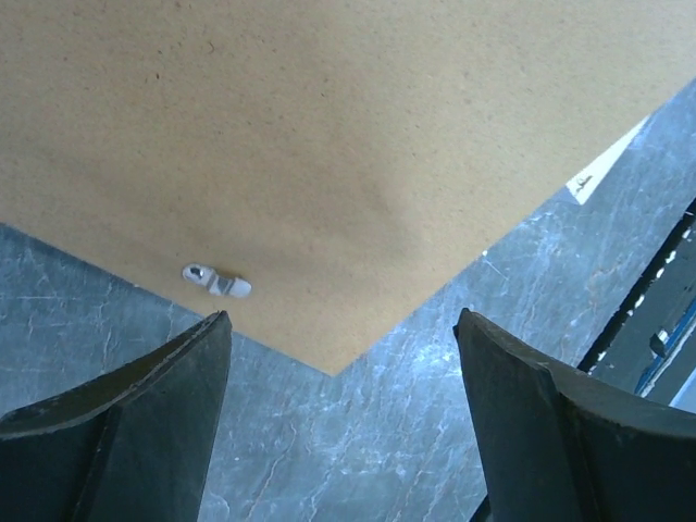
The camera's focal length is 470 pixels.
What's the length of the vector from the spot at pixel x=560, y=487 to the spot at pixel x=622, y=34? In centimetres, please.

roughly 12.0 centimetres

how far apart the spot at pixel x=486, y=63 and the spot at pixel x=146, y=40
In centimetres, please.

roughly 8.5 centimetres

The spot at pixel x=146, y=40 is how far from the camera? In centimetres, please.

roughly 10.7 centimetres

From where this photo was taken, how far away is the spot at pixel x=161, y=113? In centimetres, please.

roughly 11.7 centimetres

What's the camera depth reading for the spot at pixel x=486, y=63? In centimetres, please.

roughly 12.6 centimetres

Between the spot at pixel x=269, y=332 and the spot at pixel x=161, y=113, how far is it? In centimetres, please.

roughly 8.7 centimetres

